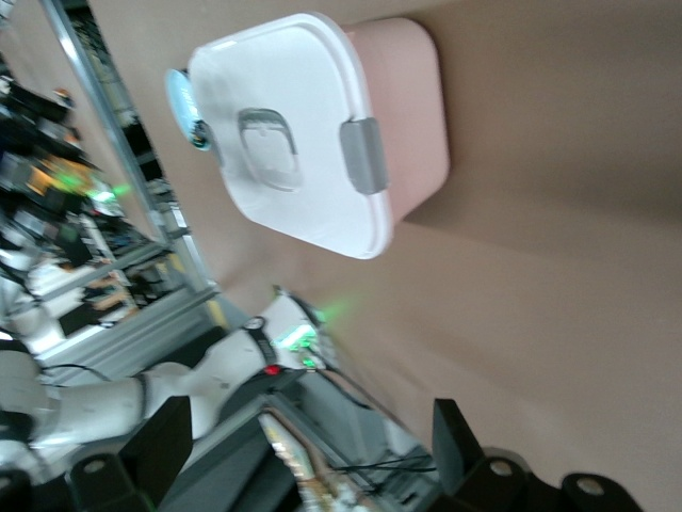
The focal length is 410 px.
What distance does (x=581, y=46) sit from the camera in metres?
0.328

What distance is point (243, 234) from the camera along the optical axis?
1106 millimetres

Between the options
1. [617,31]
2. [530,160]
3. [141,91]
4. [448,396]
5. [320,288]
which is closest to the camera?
[617,31]

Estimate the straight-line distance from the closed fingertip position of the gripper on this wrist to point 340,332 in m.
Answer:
0.787

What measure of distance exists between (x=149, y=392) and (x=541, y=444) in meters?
0.735

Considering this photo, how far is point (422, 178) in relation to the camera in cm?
44.8

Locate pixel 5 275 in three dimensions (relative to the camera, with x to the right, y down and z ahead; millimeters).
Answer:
(-374, 20, 452)

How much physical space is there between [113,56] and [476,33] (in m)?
1.236

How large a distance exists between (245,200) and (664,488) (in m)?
0.626

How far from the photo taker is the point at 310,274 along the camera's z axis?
913mm

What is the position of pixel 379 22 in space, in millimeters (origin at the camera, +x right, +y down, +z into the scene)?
(34, -222, 388)

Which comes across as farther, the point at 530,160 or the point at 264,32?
the point at 530,160

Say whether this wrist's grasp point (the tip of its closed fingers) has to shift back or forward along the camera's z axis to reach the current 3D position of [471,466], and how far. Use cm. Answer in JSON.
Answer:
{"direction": "back", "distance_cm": 5.3}

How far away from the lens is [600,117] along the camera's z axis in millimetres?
341

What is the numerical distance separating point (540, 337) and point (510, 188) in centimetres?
19.4

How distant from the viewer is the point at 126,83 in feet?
4.156

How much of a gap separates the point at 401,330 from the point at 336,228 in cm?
35.2

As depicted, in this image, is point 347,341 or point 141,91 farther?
point 141,91

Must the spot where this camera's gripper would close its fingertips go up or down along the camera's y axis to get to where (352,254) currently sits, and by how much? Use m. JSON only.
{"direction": "up", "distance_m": 0.063}

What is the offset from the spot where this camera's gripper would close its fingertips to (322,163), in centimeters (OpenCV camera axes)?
(-1.0, -15.3, 24.4)

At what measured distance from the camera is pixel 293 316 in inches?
39.39

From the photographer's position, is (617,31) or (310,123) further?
(310,123)

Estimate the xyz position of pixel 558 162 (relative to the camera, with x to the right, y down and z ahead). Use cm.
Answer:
(20.2, -8.9, 38.5)

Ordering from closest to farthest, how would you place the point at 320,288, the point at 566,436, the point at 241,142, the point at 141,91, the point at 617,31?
the point at 617,31, the point at 241,142, the point at 566,436, the point at 320,288, the point at 141,91

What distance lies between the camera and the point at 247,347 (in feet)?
3.103

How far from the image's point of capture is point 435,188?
1.564 ft

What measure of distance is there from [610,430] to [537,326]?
149 mm
